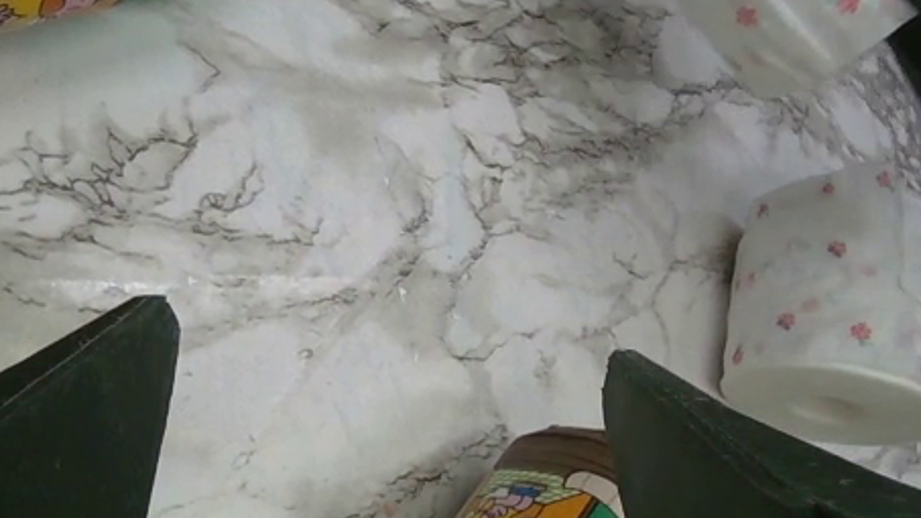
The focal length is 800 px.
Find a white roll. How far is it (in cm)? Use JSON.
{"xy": [836, 350], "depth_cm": 38.7}
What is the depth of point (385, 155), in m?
0.33
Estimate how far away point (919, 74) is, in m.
0.34
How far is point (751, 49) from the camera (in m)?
0.35
